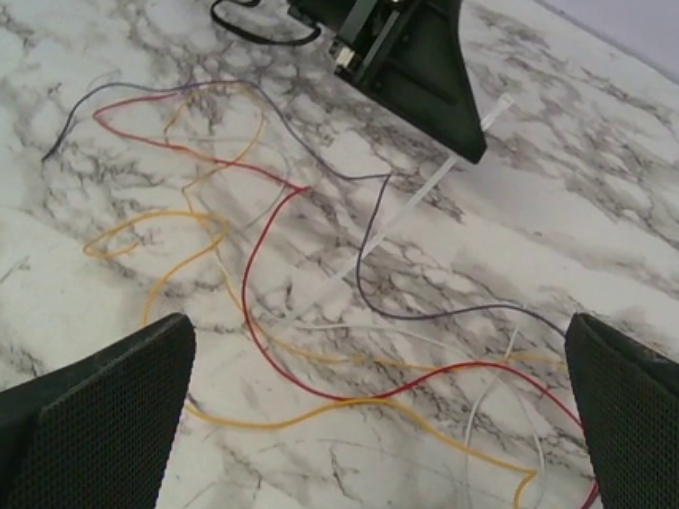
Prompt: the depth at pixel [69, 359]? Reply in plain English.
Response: From the viewpoint of this photo, pixel [69, 359] is 35.4 cm away.

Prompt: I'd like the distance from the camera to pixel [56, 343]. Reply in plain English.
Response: The distance from the camera to pixel [56, 343] is 35.9 cm.

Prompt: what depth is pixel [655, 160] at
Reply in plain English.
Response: Measured from the camera, pixel [655, 160] is 50.6 cm away.

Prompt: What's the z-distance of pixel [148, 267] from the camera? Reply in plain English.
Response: Measured from the camera, pixel [148, 267] is 39.9 cm away.

